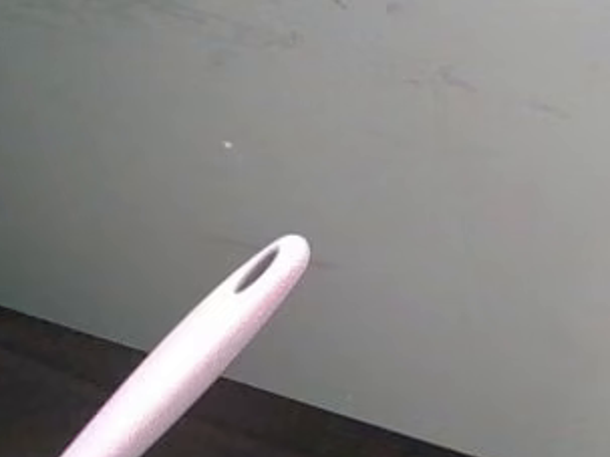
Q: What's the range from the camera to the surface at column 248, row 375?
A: 80 cm from the camera.
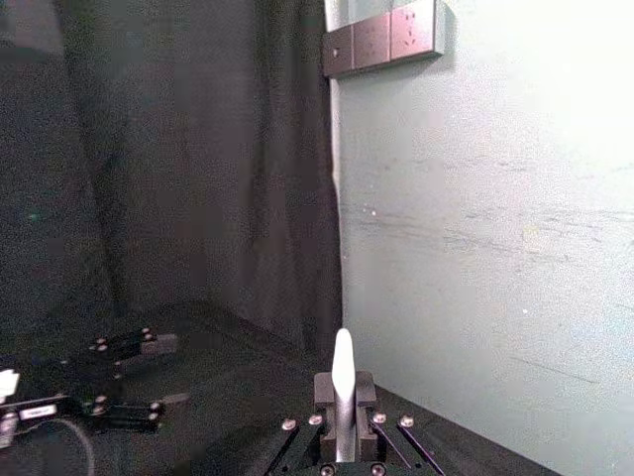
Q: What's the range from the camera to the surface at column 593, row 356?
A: 60 cm from the camera.
